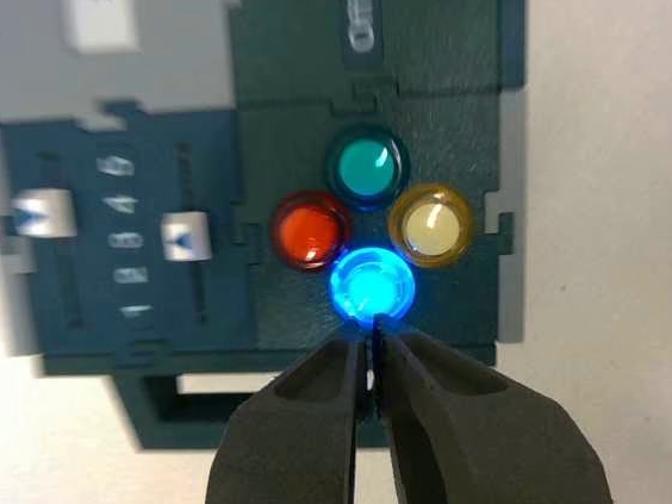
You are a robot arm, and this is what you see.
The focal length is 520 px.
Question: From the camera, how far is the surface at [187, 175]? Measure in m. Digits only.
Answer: 0.202

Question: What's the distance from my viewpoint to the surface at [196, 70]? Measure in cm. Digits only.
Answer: 19.4

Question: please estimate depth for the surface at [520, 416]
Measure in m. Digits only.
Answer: 0.079

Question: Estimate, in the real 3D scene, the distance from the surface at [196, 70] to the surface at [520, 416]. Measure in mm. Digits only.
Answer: 169

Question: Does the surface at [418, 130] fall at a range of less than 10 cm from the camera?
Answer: nope

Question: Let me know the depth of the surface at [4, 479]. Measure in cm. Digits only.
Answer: 33.5

